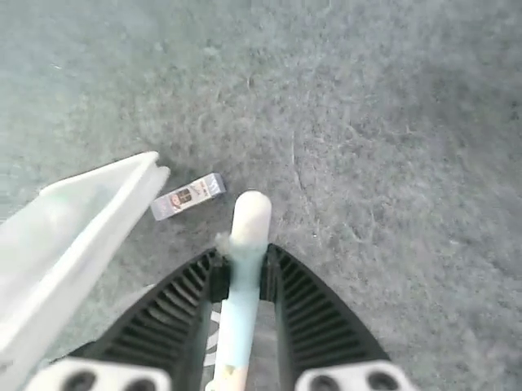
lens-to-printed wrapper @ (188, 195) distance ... 293 millimetres.
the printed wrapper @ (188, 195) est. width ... 18 millimetres.
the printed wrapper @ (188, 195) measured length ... 65 millimetres.
